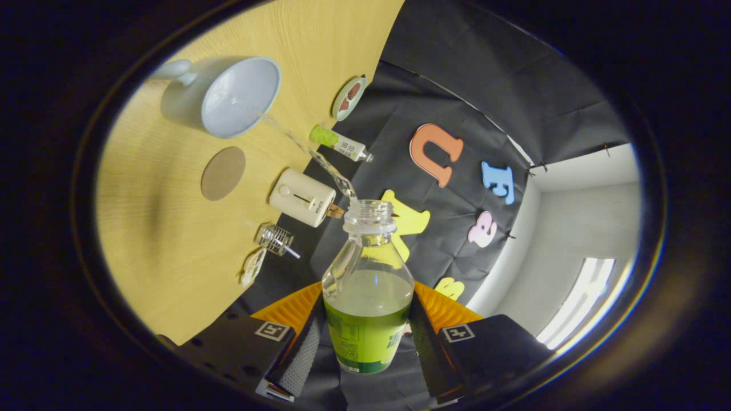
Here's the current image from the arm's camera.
Of the small green-capped bottle @ x=338, y=143 and the round brown coaster @ x=223, y=172, the one sitting further away is the small green-capped bottle.
The camera depth at the spot at x=510, y=210 is 1033 mm.
The camera sees the spot at x=357, y=234 at a depth of 107 mm.
Weighing the spot at x=523, y=248 against the spot at x=436, y=145 for camera distance, the nearer is the spot at x=436, y=145.
The distance from the camera to the spot at x=334, y=321 is 98 mm.
Seen from the camera, the spot at x=342, y=261 lies at a depth of 107 mm.
The spot at x=397, y=266 sits 108 mm from the camera.
The segment joining the round brown coaster @ x=223, y=172 and the small green-capped bottle @ x=338, y=143 has a length of 340 mm.
